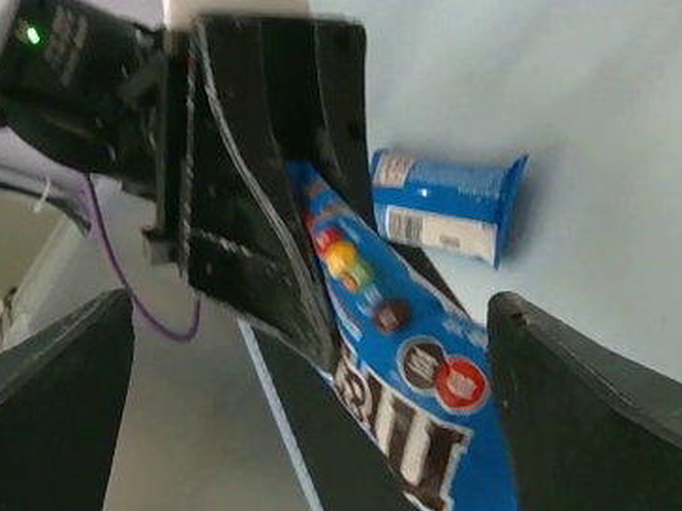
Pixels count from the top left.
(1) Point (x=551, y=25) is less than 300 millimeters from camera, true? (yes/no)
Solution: No
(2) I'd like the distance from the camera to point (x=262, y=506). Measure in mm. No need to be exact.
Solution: 512 millimeters
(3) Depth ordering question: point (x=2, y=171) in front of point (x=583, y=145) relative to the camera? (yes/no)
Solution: No
